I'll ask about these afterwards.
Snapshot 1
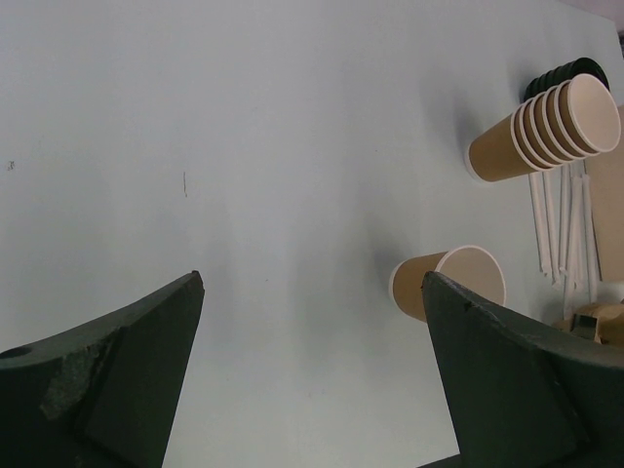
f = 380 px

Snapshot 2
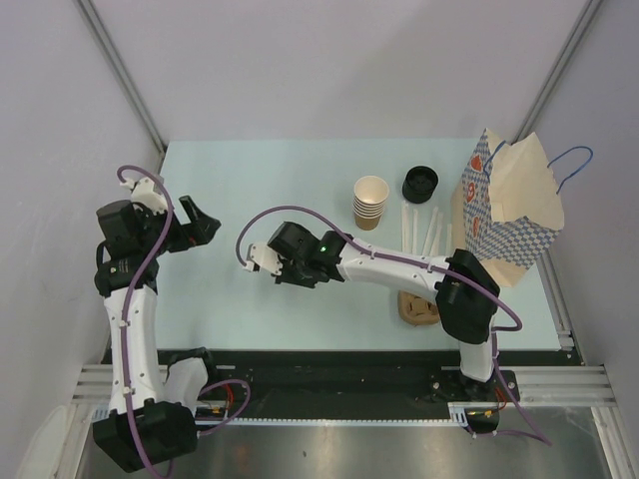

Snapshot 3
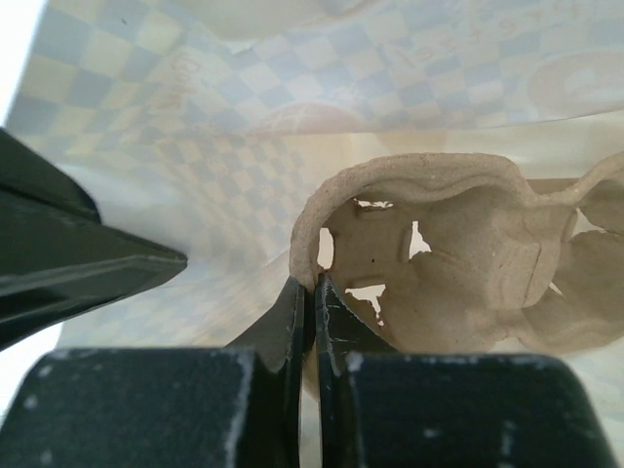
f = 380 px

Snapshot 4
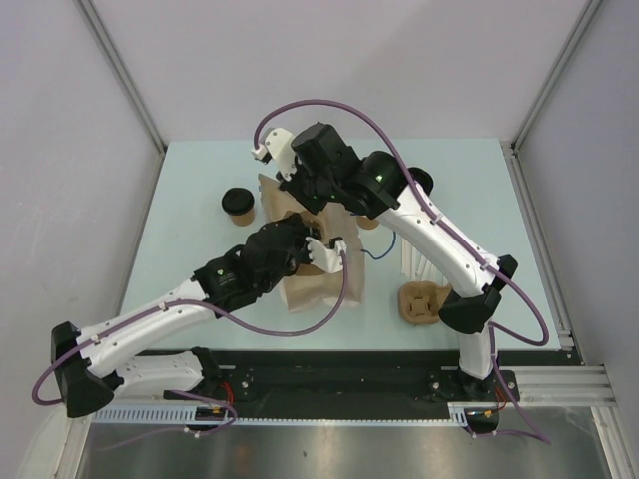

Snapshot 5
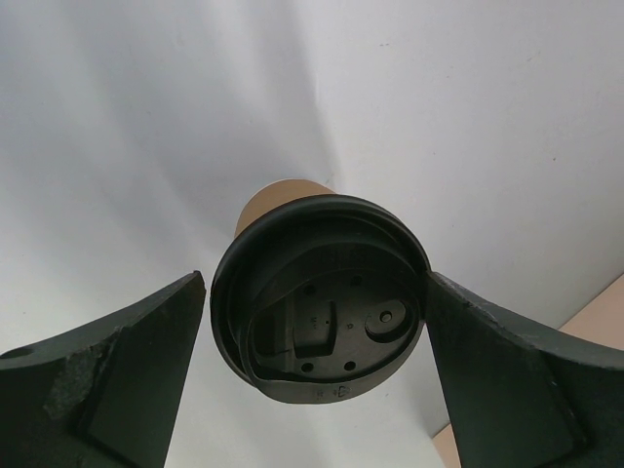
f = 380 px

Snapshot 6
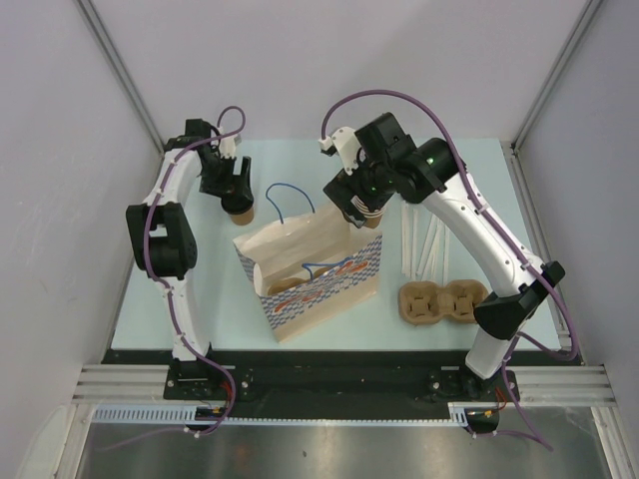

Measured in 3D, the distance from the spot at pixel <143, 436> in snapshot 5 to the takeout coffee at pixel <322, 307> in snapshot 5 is 0.06 m.
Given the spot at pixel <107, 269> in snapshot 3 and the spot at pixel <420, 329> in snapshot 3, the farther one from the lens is the spot at pixel <420, 329> in snapshot 3.
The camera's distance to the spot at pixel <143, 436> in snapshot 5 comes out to 0.10 m.
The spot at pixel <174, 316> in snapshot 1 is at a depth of 0.12 m.
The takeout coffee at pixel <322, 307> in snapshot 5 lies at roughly 0.13 m from the camera.
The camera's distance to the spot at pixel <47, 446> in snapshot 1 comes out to 0.07 m.
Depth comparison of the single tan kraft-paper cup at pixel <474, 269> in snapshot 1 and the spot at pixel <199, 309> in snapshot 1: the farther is the single tan kraft-paper cup at pixel <474, 269> in snapshot 1.
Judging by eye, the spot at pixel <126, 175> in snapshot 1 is 0.35 m from the camera.
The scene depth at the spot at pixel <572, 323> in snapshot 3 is 0.20 m.
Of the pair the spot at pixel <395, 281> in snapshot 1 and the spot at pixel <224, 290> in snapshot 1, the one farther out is the spot at pixel <395, 281> in snapshot 1.
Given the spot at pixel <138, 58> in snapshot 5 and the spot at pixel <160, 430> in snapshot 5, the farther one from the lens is the spot at pixel <138, 58> in snapshot 5.
